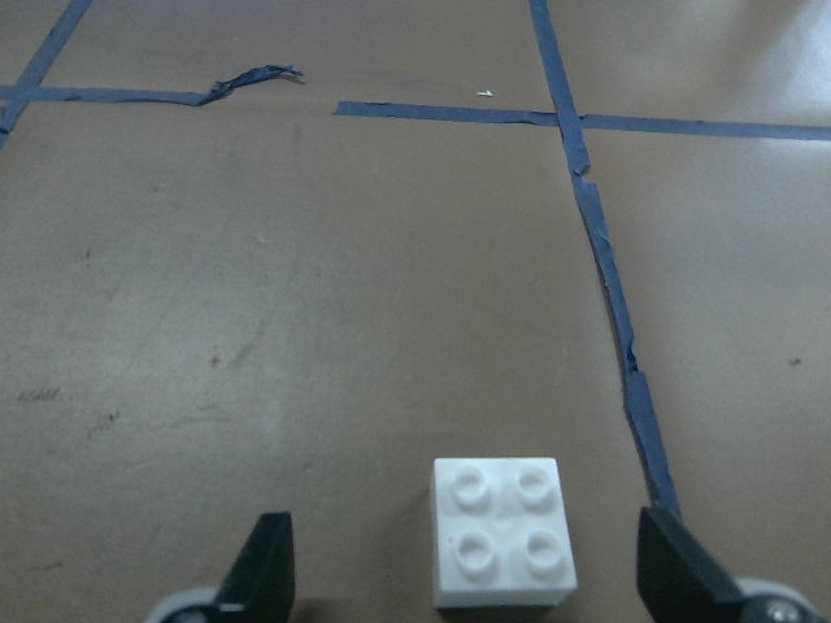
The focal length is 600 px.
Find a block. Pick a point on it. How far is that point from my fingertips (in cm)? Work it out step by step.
Where the fingertips would meet: at (462, 528), depth ≈ 16.0 cm
Block: at (500, 531), depth ≈ 14.3 cm
Ahead = object depth - fingertip depth = 14.3 - 16.0 = -1.7 cm
Right of the fingertips ≈ 0.8 cm
Down from the fingertips ≈ -0.6 cm
Total distance = sqrt(ahead^2 + right^2 + down^2) = sqrt((-1.7)^2 + 0.8^2 + (-0.6)^2) = 2.0 cm
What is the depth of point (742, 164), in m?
0.265
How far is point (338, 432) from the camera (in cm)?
17.9
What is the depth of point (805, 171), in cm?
26.5
